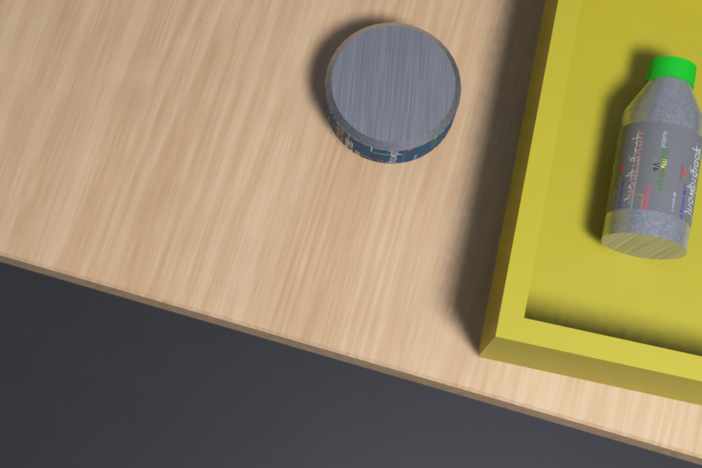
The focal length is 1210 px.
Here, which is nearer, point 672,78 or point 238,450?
point 672,78

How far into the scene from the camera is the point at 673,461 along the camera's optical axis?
1.442 metres

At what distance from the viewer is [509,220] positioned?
731 mm

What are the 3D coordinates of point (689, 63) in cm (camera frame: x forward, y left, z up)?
(75.1, -21.0, 10.6)

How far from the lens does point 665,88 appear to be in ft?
2.434

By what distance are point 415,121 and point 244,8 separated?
0.146m

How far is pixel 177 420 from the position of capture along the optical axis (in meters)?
1.437

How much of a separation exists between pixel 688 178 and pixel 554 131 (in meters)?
0.091

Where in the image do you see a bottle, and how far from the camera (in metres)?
[657,165], 0.721 metres

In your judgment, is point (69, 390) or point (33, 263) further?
point (69, 390)

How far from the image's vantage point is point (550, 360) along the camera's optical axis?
703mm

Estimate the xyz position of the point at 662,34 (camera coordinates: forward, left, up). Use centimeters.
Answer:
(79.8, -20.5, 13.1)

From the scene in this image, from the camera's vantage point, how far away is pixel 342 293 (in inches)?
29.57

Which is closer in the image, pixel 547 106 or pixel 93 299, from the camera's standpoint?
pixel 547 106

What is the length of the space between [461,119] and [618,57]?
112 mm

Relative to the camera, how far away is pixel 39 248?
0.752 metres

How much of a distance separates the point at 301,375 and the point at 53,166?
732mm

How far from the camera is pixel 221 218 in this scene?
2.496 ft
